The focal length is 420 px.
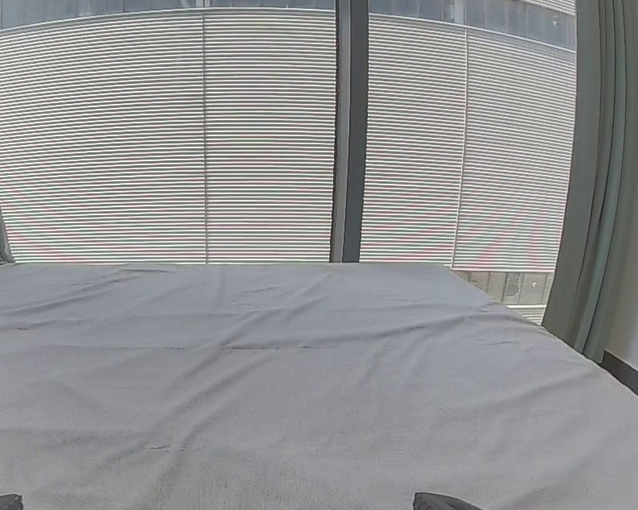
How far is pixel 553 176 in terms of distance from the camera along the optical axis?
1.66 m

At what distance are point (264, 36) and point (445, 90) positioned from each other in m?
0.68

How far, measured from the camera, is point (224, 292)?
1.12 metres

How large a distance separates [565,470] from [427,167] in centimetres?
122.4

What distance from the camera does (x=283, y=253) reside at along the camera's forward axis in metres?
1.61

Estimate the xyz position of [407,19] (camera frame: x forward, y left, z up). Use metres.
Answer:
(1.437, -0.348, 0.841)

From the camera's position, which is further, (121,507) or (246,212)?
(246,212)

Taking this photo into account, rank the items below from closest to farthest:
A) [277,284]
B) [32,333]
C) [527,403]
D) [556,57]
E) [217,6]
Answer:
[527,403]
[32,333]
[277,284]
[217,6]
[556,57]

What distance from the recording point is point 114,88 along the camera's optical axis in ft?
4.34

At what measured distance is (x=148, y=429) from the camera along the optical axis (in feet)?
1.66

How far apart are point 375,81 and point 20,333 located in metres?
1.35

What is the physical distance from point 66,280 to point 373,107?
3.878ft

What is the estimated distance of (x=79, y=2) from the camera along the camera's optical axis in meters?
1.23

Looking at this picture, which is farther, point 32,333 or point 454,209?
point 454,209

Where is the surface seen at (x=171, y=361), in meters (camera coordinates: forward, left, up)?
(0.708, 0.263, -0.193)

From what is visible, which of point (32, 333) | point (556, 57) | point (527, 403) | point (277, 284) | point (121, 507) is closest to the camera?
point (121, 507)

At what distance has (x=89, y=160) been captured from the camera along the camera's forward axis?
4.414 ft

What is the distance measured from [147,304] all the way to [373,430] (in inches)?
26.18

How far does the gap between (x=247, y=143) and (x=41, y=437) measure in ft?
4.08

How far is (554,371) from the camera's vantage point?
79.1 centimetres

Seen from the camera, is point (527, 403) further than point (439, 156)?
No

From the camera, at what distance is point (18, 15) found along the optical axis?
116.4 centimetres

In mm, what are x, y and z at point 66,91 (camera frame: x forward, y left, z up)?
(1274, 875, 615)
